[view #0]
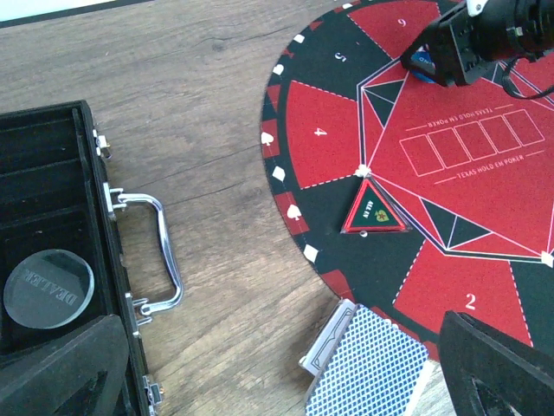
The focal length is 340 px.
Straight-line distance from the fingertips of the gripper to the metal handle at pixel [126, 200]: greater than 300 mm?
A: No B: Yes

A

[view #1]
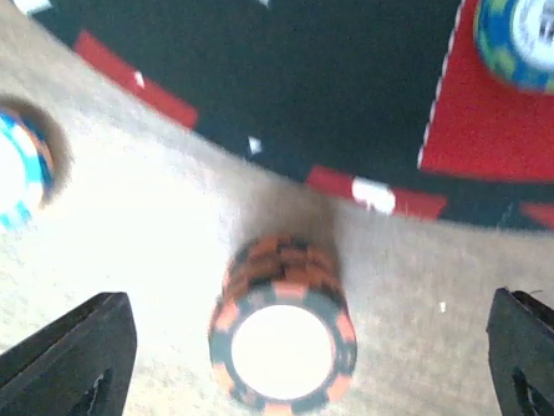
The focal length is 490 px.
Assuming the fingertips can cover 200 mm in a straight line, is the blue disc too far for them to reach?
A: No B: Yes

A

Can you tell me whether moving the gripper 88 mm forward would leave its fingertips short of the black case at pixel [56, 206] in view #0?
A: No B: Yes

B

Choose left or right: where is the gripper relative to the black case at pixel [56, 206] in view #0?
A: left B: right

B

